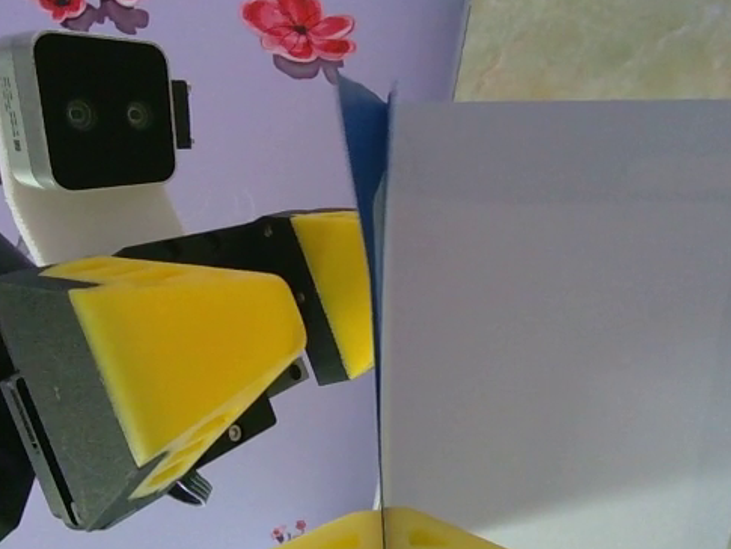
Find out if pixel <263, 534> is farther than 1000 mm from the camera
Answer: no
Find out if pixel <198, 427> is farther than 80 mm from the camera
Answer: yes
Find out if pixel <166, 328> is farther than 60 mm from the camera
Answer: yes
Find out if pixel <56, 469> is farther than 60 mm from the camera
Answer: yes
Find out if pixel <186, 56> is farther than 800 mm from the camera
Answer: no
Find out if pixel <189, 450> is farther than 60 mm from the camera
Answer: yes
